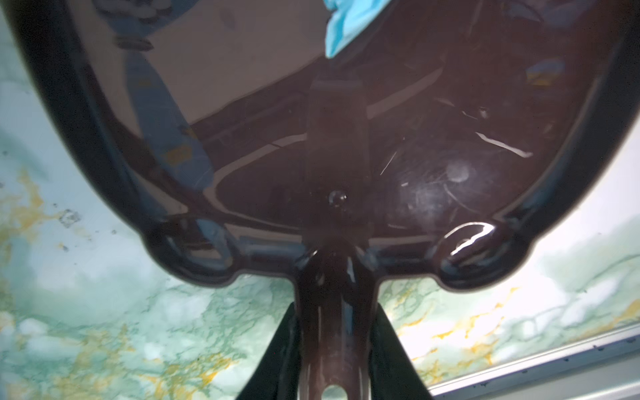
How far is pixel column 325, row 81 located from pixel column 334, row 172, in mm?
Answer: approximately 29 millimetres
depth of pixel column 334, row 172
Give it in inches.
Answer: approximately 3.2 inches
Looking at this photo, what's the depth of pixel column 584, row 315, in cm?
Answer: approximately 10.9 centimetres
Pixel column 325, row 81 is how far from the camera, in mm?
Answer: approximately 74 millimetres
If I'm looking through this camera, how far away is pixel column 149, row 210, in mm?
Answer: approximately 89 millimetres
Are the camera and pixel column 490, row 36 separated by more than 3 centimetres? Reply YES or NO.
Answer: YES
